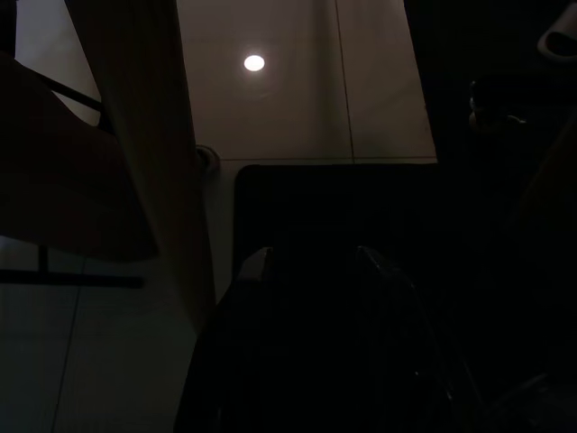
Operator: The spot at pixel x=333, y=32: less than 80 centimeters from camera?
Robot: No.
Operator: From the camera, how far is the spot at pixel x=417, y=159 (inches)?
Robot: The depth is 35.3 inches.
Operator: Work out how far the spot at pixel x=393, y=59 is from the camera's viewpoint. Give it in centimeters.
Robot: Roughly 102.1 centimeters.
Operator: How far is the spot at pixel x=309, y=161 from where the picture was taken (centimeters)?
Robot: 89.4 centimeters, roughly.
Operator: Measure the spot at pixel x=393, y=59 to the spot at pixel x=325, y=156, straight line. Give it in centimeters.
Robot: Estimated: 37.9 centimeters.
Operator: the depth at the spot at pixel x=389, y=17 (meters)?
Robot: Approximately 1.080 meters.
